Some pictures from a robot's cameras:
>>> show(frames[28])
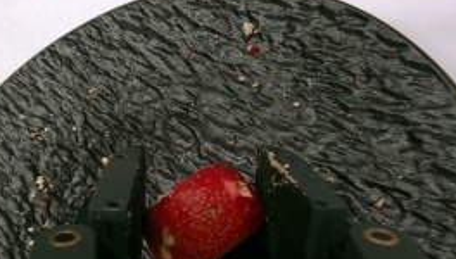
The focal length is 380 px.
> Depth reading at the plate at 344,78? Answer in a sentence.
The camera depth at the plate at 344,78 is 123 millimetres.
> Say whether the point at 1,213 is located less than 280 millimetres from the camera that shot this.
Yes.
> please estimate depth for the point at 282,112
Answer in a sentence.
From the look of it, the point at 282,112 is 128 millimetres from the camera.
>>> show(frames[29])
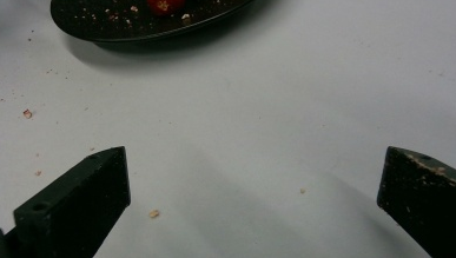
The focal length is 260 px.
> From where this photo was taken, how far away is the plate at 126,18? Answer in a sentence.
Along the camera's viewing axis, the plate at 126,18 is 203 millimetres out.
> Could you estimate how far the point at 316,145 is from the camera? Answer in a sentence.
The point at 316,145 lies at roughly 126 millimetres from the camera.
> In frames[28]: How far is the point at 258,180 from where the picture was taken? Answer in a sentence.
From the lens, the point at 258,180 is about 98 millimetres away.
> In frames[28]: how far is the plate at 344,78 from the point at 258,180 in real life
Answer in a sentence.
The direct distance between the point at 258,180 and the plate at 344,78 works out to 47 millimetres.
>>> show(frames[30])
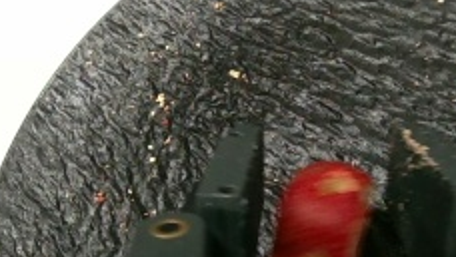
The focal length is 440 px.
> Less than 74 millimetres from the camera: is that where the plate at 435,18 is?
No.
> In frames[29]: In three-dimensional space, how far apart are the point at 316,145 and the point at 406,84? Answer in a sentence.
The distance separating the point at 316,145 and the point at 406,84 is roughly 64 millimetres.
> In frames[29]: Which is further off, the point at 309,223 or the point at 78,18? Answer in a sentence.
Of the point at 309,223 and the point at 78,18, the more distant from the viewpoint is the point at 78,18.
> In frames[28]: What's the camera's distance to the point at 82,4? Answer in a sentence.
The z-distance from the camera to the point at 82,4 is 241 millimetres.
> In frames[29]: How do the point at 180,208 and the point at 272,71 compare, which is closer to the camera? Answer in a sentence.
Of the point at 180,208 and the point at 272,71, the camera is closer to the point at 180,208.
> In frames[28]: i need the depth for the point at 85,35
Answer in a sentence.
The distance from the camera to the point at 85,35 is 174 millimetres.
